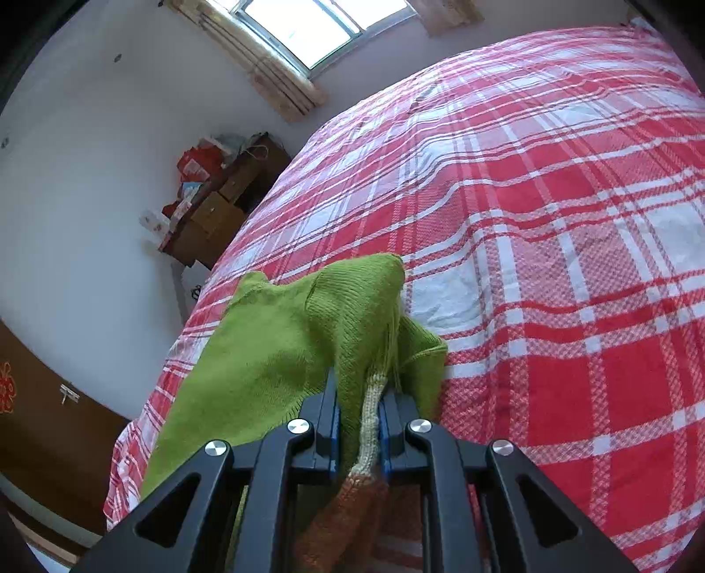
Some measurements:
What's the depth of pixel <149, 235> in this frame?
It's 1574 millimeters away.
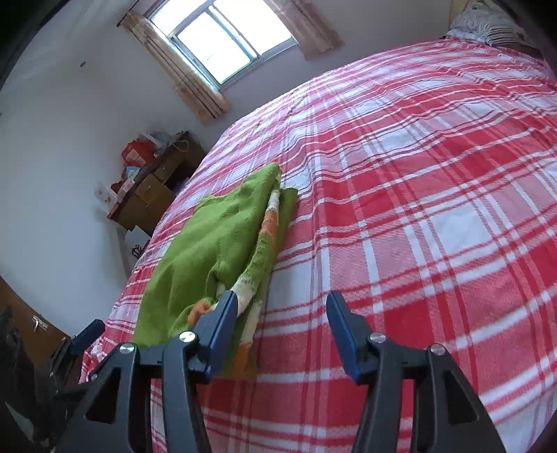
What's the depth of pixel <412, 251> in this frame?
It's 141 millimeters away.
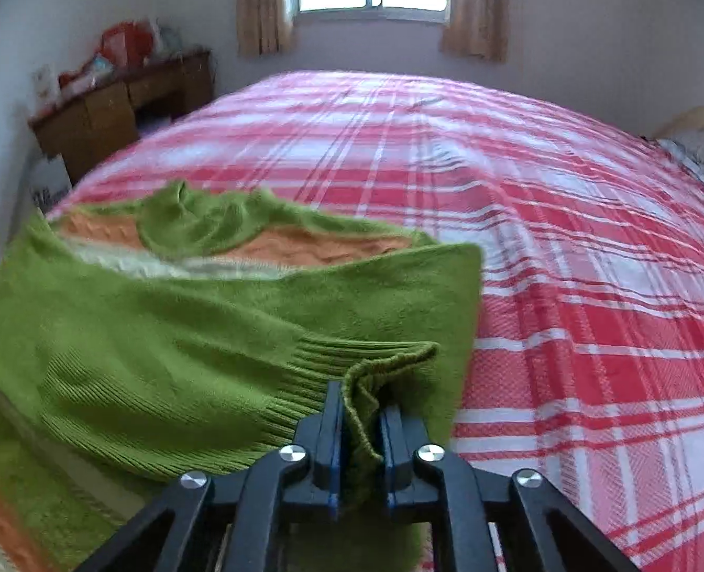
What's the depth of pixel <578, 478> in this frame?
It's 92 millimeters away.
